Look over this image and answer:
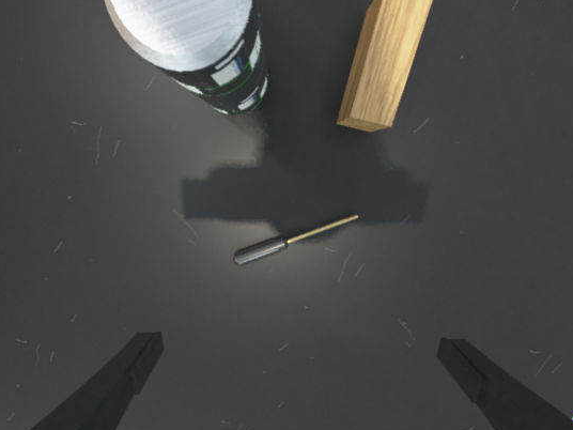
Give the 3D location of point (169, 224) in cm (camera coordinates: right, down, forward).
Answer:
(-10.9, 1.0, 25.2)

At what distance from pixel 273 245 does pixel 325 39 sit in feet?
0.541

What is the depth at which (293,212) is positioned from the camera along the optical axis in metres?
0.254

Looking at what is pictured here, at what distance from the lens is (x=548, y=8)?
0.230 m

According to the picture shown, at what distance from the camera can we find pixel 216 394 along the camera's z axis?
0.293 meters

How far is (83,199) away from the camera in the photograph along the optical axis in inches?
9.66

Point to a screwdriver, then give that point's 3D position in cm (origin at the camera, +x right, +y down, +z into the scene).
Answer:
[277, 245], at (-0.9, 2.9, 24.6)

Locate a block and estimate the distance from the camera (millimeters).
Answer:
[385, 54], 189 millimeters

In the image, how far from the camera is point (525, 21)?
0.231 meters

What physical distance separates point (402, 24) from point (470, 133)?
0.110 metres

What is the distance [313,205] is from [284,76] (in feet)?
0.346

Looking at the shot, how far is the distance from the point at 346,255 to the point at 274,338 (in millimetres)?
116

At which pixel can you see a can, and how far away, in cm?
[191,22], 10.2 cm

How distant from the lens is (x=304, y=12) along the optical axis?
0.735 feet

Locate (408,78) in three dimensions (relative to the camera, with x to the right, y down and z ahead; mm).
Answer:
(93, -103, 235)

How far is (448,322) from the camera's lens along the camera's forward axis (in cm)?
28.1

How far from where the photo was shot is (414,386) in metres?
0.296
